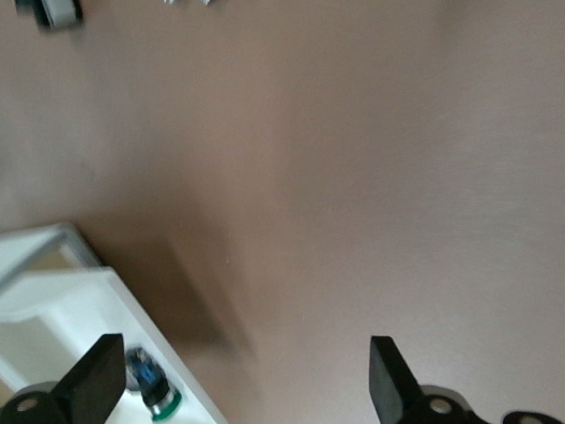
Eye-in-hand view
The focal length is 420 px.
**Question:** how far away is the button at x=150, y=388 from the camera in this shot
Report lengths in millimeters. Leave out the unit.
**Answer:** 428

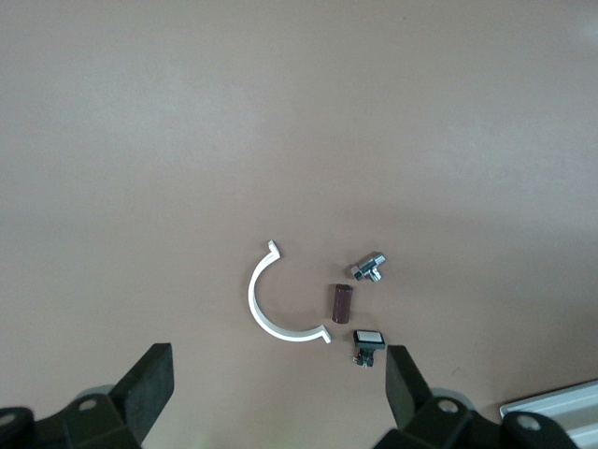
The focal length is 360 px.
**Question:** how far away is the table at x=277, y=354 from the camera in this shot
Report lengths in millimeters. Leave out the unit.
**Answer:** 644

